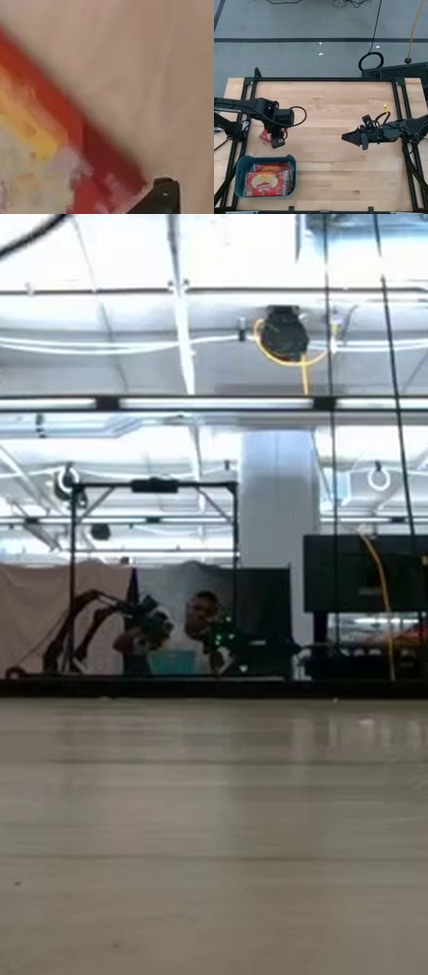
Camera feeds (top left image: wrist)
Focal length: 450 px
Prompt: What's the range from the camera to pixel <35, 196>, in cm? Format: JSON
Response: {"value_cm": 24.9}

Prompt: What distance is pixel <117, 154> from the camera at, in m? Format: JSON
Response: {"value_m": 0.250}

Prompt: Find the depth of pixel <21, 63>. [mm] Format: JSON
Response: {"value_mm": 234}

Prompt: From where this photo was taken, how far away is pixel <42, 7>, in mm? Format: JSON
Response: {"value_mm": 234}

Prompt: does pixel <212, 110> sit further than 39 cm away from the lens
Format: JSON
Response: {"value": false}

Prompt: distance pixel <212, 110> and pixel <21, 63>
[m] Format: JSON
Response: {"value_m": 0.104}

